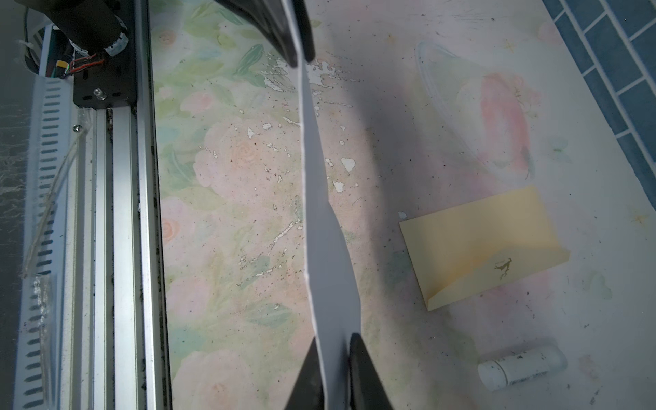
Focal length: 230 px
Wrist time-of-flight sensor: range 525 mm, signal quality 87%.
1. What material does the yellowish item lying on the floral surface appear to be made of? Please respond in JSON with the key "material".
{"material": "paper"}
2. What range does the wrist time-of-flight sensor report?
The wrist time-of-flight sensor reports a range of 525 mm.
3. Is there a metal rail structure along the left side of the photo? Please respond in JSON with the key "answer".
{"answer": "yes"}
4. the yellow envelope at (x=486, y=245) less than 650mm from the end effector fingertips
yep
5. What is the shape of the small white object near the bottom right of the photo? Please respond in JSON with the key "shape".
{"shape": "cylindrical"}
